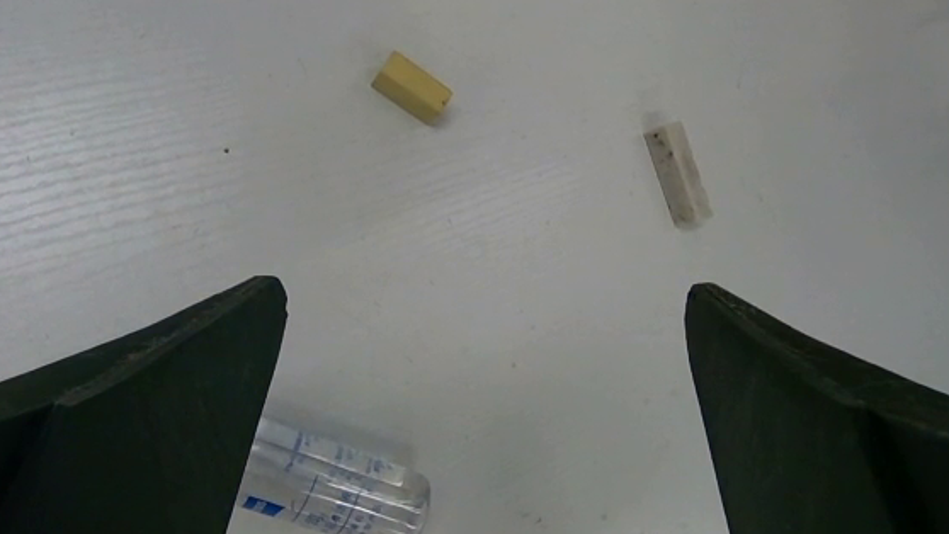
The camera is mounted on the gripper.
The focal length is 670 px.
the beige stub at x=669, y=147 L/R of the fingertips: right
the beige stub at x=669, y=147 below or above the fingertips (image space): above
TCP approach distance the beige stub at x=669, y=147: 7 inches
